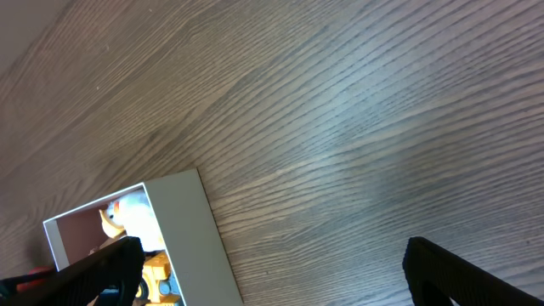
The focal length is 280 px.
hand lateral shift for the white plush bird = 174 mm left
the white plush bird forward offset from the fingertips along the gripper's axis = 199 mm
